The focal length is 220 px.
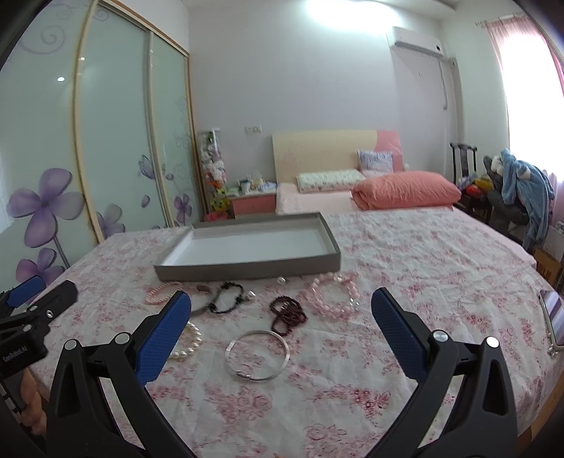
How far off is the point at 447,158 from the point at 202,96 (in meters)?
3.229

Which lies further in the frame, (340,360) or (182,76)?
(182,76)

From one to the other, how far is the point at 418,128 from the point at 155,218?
300.5 cm

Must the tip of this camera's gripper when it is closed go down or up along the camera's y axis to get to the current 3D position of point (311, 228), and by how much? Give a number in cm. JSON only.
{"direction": "up", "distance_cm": 3.8}

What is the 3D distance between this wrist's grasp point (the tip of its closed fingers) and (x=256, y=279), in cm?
21.7

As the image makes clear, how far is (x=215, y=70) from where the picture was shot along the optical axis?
1925mm

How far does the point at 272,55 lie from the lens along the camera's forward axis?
1.869m

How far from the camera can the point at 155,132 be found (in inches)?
55.55

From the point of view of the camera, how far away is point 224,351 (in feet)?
0.691

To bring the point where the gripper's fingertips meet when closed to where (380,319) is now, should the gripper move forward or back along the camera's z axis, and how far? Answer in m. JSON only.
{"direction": "back", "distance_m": 0.036}

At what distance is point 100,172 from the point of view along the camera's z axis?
0.895 metres

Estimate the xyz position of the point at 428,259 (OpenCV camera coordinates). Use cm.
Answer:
(26.4, 5.4, 32.3)

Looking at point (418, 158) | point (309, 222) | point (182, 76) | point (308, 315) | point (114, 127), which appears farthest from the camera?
point (418, 158)

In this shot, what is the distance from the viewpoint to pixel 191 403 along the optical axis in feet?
0.470

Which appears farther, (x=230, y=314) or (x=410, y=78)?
(x=410, y=78)

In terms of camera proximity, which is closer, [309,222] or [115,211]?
[309,222]

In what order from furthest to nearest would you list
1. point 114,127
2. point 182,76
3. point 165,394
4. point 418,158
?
point 418,158, point 182,76, point 114,127, point 165,394

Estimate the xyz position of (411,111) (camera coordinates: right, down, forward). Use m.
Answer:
(1.601, -1.444, 2.048)

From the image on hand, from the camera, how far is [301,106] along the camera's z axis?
2103 millimetres

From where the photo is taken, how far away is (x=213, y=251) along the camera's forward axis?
1.440 feet

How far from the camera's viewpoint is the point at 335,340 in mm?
211

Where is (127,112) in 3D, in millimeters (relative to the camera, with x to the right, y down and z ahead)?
(-1074, -807, 1067)

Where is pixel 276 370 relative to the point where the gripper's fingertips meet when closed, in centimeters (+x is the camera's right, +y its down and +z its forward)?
(-0.6, 10.5, 5.5)

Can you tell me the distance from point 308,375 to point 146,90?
198.0 cm

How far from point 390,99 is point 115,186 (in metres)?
2.821

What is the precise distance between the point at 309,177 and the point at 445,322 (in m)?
2.005

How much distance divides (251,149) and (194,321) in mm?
2275
